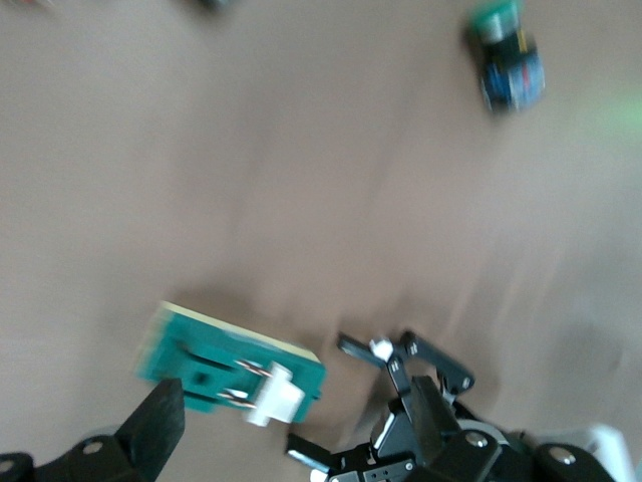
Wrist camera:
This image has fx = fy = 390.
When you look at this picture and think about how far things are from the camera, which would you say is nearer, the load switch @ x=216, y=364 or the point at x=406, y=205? the load switch @ x=216, y=364
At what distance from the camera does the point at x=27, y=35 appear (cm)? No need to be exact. 20 cm
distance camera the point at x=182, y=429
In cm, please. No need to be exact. 15 cm
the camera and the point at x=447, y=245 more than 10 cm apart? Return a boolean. true
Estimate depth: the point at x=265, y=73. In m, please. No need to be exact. 0.25 m
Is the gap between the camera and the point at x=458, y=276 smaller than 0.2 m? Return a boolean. false
